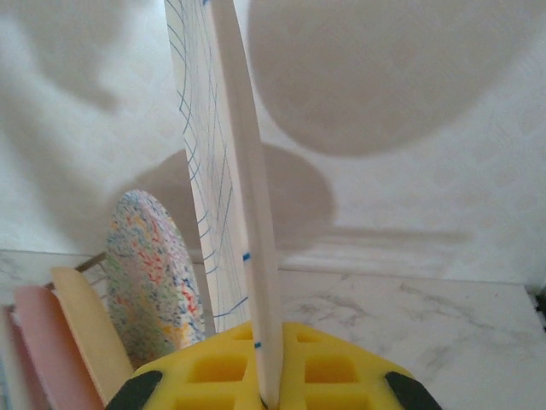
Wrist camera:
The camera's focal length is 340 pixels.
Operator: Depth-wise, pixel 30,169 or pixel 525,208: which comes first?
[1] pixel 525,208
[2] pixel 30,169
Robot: 1
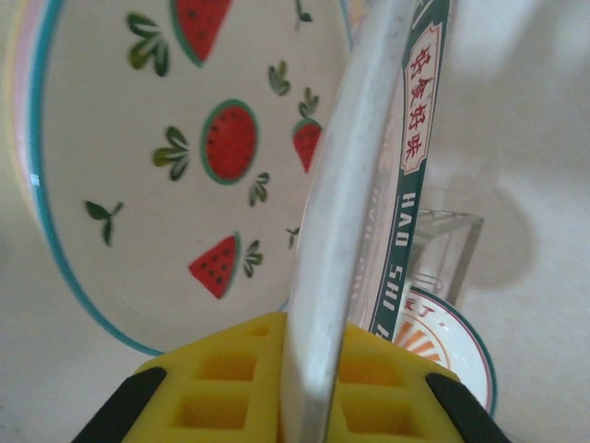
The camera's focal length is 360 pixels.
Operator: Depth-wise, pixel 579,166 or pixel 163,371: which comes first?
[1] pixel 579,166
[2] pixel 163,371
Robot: 2
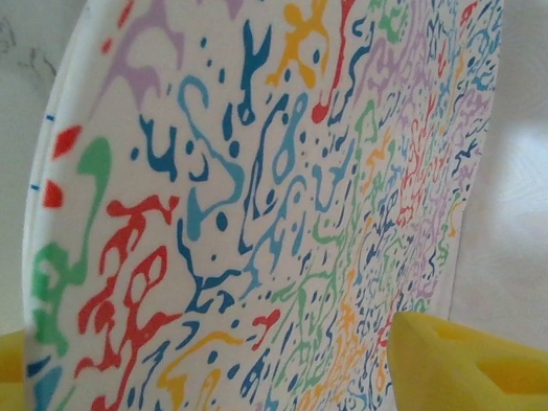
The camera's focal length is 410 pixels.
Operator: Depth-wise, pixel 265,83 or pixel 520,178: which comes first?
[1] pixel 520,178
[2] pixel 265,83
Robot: 2
